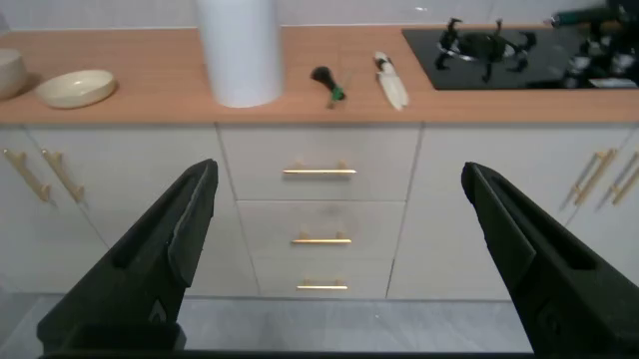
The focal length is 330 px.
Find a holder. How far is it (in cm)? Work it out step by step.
Position in the image: (238, 50)
Edge pixels: (204, 55), (281, 47)
Apparent size = √((281 - 204)² + (55 - 47)²) = 77 px
Physical size ≈ 12.9 cm
Depth = focal length · physical size / apparent size = 330 · 12.9 / 77 = 55.3 cm
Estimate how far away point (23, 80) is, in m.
0.641
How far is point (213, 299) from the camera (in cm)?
108.4
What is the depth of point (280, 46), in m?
0.575
